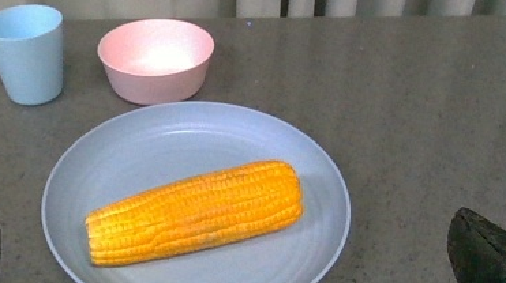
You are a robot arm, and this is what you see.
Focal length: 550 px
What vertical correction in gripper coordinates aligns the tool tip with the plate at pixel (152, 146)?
The up/down move of the end effector in its own frame that lines it up with the plate at pixel (152, 146) is 20.2 cm down.
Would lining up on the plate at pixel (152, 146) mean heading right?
no
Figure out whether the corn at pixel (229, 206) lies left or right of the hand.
Horizontally, the corn at pixel (229, 206) is offset from the gripper to the right.
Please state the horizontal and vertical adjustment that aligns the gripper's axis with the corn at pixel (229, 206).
To line the gripper up with the corn at pixel (229, 206) in its own frame, it should move 2.7 cm right and 17.5 cm down.
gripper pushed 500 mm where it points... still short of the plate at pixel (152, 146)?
no
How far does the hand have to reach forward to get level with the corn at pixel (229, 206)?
Along the tool axis, the corn at pixel (229, 206) sits beyond the tool tip by 20.9 cm.
